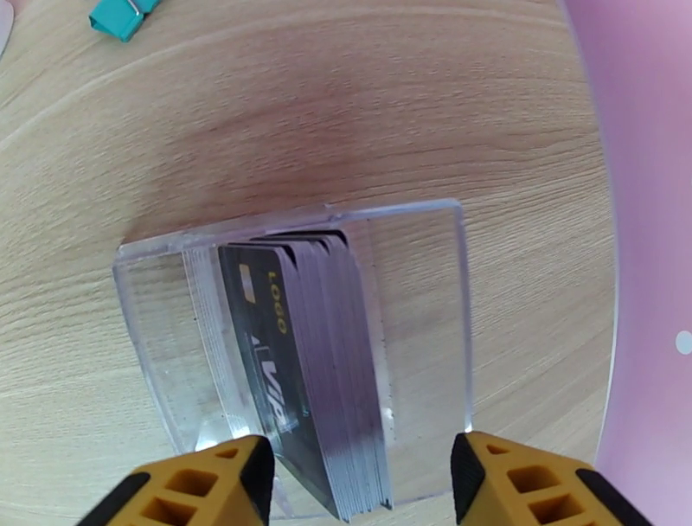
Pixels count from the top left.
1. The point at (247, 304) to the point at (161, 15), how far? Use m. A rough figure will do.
about 0.14 meters
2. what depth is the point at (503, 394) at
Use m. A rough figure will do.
about 0.19 meters
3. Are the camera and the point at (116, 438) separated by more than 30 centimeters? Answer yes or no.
no
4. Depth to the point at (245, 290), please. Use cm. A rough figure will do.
about 11 centimeters
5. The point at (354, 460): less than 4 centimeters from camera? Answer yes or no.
no
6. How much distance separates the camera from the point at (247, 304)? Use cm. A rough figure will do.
about 11 centimeters
